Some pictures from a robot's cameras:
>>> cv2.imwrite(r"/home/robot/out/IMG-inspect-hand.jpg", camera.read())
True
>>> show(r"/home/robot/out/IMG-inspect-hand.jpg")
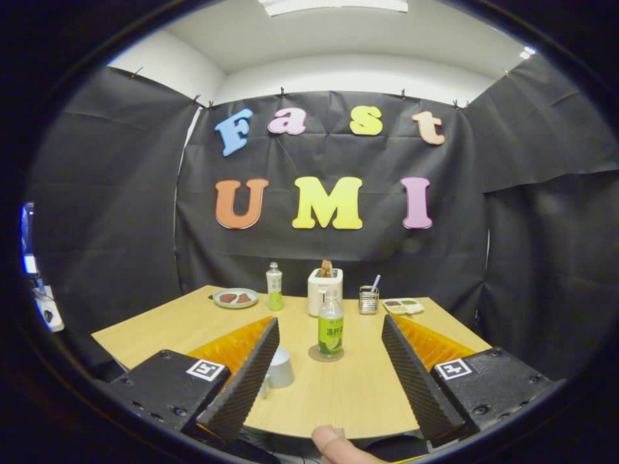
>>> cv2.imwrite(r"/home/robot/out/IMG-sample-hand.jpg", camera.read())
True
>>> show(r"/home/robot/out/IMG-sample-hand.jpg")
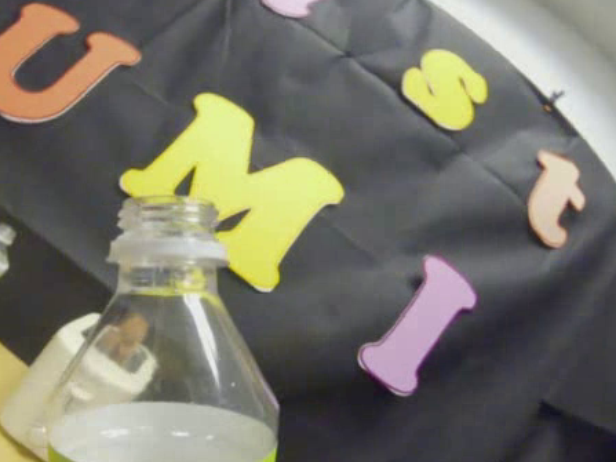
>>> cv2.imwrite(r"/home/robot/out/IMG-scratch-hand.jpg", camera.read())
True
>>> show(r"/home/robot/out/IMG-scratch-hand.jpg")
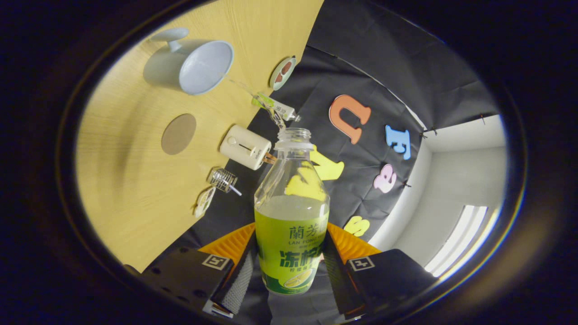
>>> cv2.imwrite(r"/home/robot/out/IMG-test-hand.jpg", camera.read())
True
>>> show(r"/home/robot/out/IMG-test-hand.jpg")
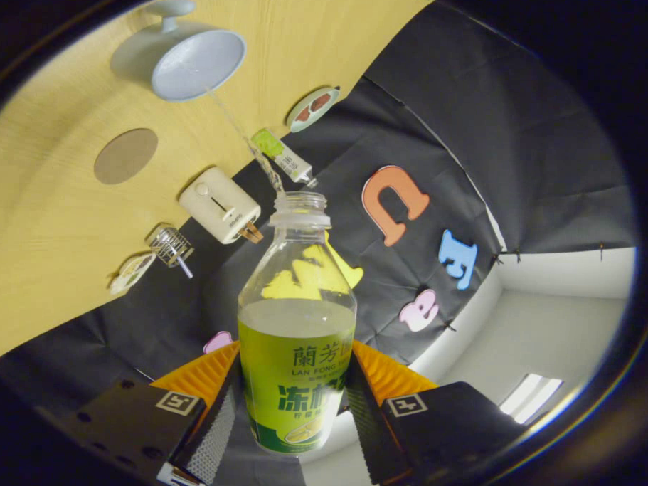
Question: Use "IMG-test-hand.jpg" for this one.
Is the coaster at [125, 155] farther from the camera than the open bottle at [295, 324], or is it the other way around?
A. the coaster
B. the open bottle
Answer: A.

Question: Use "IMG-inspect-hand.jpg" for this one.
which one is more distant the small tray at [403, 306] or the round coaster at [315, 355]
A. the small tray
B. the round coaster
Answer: A.

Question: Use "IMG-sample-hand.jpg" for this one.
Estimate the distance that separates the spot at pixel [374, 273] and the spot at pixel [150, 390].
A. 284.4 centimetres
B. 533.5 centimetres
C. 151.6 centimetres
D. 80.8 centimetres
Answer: D.

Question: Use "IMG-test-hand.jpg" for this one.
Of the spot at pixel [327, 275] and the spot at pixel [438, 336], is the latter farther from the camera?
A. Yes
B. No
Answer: A.

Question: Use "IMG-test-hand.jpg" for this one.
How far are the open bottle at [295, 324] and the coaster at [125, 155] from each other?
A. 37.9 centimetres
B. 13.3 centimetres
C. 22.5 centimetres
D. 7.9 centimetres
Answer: A.

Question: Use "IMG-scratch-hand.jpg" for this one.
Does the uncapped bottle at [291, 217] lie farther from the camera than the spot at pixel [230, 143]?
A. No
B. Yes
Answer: A.

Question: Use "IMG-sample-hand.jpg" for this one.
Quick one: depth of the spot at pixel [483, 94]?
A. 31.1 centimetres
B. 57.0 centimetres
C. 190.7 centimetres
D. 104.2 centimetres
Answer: D.

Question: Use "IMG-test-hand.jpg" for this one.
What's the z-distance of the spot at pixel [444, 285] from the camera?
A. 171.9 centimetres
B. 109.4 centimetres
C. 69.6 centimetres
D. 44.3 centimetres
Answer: B.

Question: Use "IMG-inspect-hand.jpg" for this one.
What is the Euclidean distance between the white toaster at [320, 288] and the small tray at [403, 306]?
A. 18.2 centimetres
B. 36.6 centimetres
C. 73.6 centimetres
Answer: B.

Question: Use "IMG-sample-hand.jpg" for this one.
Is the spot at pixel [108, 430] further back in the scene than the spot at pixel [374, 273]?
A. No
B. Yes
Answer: A.

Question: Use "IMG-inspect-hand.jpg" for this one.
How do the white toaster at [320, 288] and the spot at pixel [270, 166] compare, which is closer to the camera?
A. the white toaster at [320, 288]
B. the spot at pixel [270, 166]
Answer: A.

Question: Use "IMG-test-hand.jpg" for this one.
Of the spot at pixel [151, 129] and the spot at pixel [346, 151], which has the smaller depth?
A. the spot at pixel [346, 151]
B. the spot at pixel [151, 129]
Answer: B.

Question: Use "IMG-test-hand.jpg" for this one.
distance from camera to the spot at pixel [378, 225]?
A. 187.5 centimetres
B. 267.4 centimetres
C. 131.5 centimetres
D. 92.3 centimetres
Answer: D.

